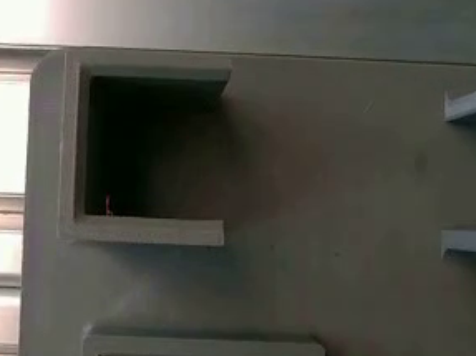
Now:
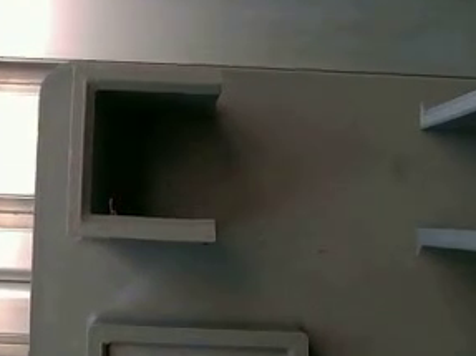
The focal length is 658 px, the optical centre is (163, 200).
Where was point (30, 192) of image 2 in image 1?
[20, 190]
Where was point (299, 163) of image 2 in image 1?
[313, 158]
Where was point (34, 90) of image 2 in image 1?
[24, 79]
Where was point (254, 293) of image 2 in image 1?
[264, 301]
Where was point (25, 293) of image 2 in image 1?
[15, 301]
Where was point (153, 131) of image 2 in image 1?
[154, 124]
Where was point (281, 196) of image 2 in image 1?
[293, 194]
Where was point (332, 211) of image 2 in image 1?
[349, 210]
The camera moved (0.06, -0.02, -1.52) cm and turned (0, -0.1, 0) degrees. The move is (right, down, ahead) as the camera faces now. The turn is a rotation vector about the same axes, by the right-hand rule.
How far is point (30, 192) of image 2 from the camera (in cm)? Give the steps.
Match in image 1: (20, 190)
Lens distortion: small
With the camera's turn undone = (20, 190) rotated by (0, 0.1, 0) degrees = (21, 190)
Shift in x = 21 − 30 = -9 px, too small to triangulate
Depth ≈ 19.1 cm
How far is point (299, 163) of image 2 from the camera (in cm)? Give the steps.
Match in image 1: (313, 158)
Lens distortion: small
With the camera's turn undone = (313, 158) rotated by (0, 0.1, 0) degrees = (314, 158)
Shift in x = 314 − 299 = 15 px
Pixels from centre = 314 − 163 = 151 px
Depth = (focal length × move right − pixels from centre × move ahead) ÷ shift = (658 × 0.06 − 151 × (-1.52)) ÷ 15 = (39.48 − (-229.52)) ÷ 15 = 269 ÷ 15 = 17.9 cm
